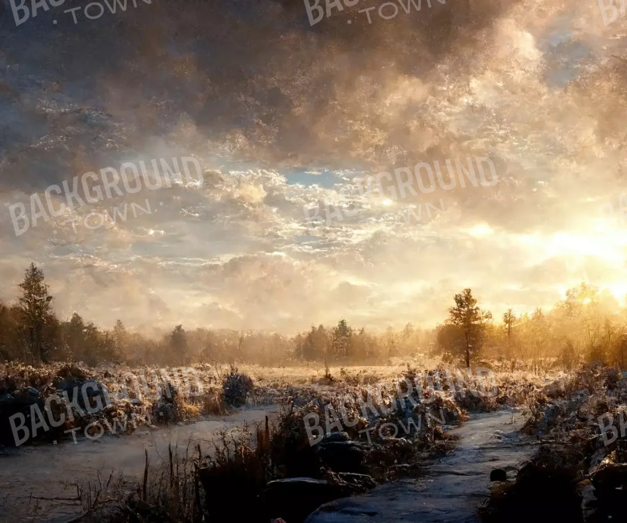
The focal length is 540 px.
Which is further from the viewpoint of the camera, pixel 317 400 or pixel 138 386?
pixel 138 386

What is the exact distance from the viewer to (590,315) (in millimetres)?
54438

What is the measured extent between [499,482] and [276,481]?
11.1 ft

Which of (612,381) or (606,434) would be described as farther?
(612,381)

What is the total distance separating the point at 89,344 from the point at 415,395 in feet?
181

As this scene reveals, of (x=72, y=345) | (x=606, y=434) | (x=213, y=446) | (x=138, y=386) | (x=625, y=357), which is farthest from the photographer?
(x=72, y=345)

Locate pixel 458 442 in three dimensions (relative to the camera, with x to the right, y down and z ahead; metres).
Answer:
(3.64, 4.53, 13.44)

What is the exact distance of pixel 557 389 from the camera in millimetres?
19281

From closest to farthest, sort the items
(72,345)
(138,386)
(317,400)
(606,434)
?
(606,434) < (317,400) < (138,386) < (72,345)

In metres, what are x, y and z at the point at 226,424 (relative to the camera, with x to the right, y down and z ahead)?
(-2.87, 5.36, 17.69)

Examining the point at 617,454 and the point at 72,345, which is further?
the point at 72,345

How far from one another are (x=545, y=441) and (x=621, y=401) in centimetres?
297

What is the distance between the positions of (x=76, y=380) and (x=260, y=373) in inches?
999

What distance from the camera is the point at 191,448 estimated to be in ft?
43.0

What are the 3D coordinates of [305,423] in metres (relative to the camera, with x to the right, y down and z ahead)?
(-0.18, 3.74, 12.40)

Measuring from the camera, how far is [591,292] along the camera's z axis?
187ft

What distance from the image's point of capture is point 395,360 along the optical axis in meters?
70.4

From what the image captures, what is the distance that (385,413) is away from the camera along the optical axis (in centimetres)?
1543

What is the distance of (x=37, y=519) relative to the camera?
26.8ft

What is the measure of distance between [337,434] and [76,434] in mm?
8292

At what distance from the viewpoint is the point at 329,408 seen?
1455 centimetres

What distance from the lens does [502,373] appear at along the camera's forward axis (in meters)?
31.9

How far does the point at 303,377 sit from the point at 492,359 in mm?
25734
